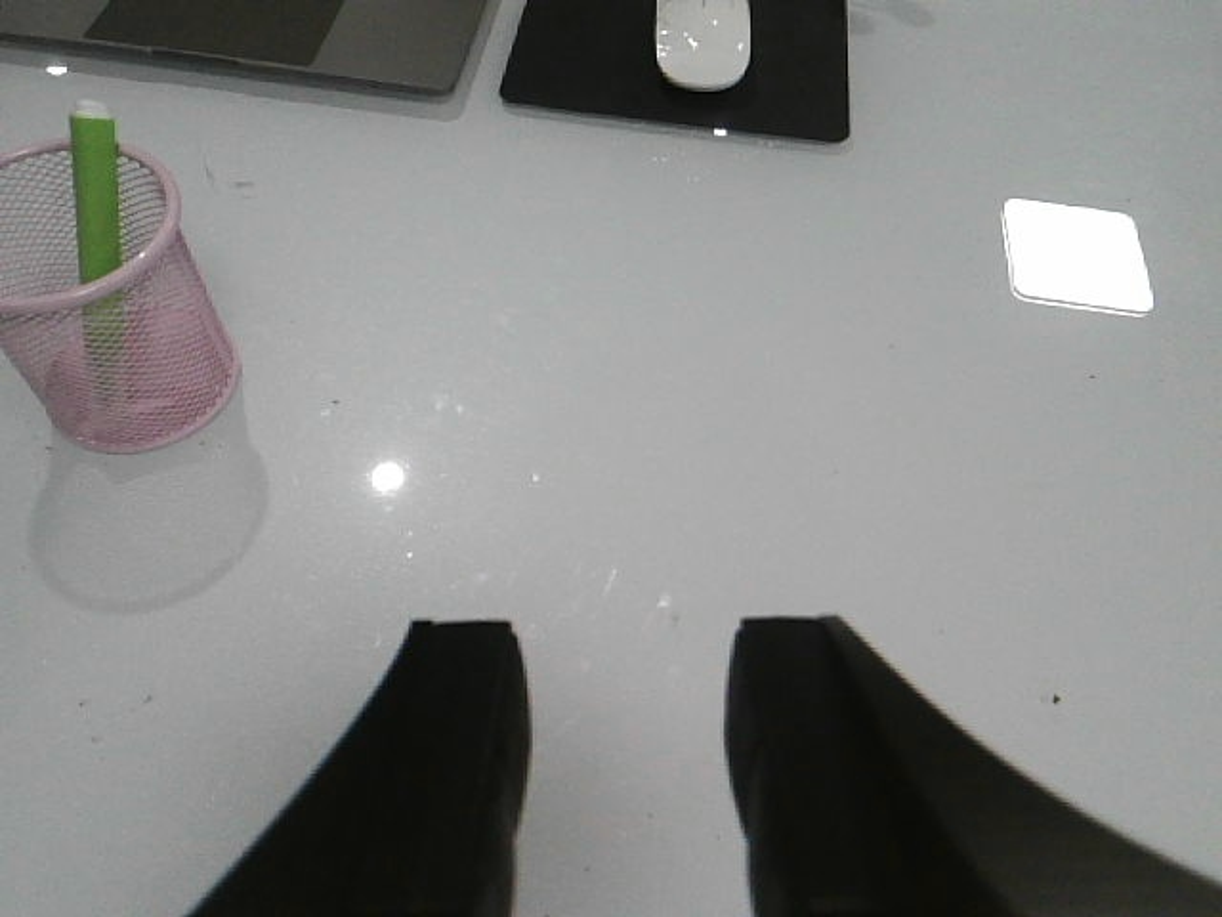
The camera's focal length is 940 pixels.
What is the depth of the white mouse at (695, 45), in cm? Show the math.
Real size ≈ 5.6 cm
Edges: (655, 45), (749, 45)
Size in pixels = 749 − 655 = 94 px
Depth = focal length × real size ÷ size in pixels = 940 × 5.6 ÷ 94 = 56.0 cm
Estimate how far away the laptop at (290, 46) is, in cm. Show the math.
Real size ≈ 24.5 cm
Edges: (52, 46), (468, 46)
Size in pixels = 468 − 52 = 416 px
Depth = focal length × real size ÷ size in pixels = 940 × 24.5 ÷ 416 = 55.4 cm
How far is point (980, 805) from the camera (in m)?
0.072
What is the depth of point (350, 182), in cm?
51.4
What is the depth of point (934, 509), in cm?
41.5
